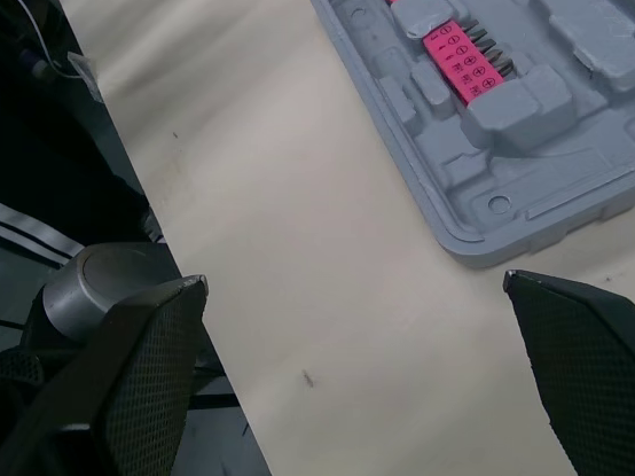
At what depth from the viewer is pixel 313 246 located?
197mm

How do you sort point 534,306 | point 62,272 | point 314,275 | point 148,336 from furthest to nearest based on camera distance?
point 62,272
point 314,275
point 534,306
point 148,336

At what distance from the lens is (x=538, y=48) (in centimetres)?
19.7

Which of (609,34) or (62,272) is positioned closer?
(609,34)

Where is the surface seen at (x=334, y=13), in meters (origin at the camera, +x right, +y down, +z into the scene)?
(0.008, -0.114, 0.230)

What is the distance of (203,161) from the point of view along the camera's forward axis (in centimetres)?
26.1

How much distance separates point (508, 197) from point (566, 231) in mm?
26

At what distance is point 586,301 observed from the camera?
74 mm

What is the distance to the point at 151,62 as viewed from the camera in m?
0.347

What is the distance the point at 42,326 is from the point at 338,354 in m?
0.280

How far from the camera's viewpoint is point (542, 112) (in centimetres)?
17.1

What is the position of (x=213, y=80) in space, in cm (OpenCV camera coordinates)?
(-6.9, -10.4, 29.8)

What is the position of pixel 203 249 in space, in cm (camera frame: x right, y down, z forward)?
(-5.8, 0.6, 22.7)

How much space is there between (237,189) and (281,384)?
0.106 meters

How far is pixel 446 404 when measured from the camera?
15.2 centimetres

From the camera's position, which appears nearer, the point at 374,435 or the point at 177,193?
the point at 374,435

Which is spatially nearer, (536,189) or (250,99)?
(536,189)

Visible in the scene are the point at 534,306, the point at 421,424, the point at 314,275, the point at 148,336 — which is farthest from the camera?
the point at 314,275

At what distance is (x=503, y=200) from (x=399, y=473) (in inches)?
4.23

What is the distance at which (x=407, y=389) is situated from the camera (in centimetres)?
15.6

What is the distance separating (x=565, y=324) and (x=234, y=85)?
254 millimetres

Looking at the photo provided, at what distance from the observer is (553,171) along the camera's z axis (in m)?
0.174

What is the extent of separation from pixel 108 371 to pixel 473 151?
16.6 centimetres
